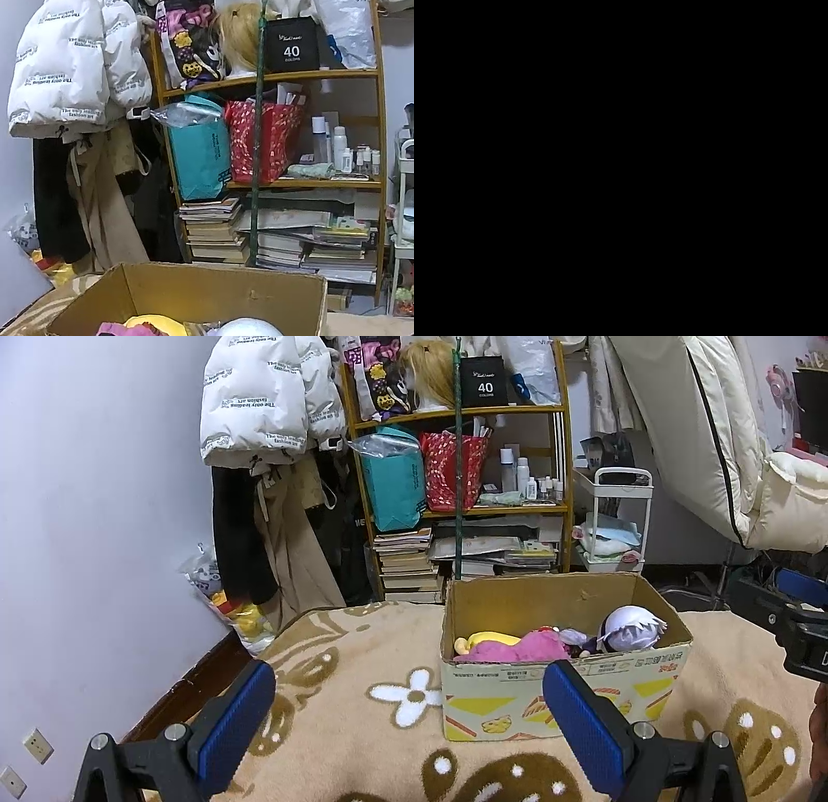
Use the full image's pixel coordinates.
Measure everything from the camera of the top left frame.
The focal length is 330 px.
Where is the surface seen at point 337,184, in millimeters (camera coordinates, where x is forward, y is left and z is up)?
(899, -372, -40)

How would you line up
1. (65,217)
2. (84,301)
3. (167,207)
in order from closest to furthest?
1. (84,301)
2. (65,217)
3. (167,207)

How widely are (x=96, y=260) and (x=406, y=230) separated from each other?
105.6 centimetres

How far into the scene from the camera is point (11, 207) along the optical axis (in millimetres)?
1144

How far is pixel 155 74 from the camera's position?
106.4 centimetres

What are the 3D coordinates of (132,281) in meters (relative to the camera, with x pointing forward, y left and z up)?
(0.379, 0.094, -0.134)

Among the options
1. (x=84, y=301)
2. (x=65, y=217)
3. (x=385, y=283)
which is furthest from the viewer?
(x=65, y=217)

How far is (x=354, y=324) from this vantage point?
0.35 m

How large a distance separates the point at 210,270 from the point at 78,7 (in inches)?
35.22

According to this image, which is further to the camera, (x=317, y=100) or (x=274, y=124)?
(x=317, y=100)

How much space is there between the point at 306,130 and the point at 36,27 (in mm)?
933

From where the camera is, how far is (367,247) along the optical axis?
934mm

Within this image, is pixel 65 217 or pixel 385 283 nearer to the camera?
pixel 385 283

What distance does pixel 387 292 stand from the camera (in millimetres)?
920

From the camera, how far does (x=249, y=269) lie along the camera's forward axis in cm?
32.0

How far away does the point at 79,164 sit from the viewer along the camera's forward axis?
107.9 cm

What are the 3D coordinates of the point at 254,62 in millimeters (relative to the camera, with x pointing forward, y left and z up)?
(978, -133, 331)

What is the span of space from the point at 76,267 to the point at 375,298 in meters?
1.07

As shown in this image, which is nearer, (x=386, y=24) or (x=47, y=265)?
(x=386, y=24)

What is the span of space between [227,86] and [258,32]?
19.7 cm

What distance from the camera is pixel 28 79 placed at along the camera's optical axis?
0.80 m

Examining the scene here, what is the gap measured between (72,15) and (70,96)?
261 mm

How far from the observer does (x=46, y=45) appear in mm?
815
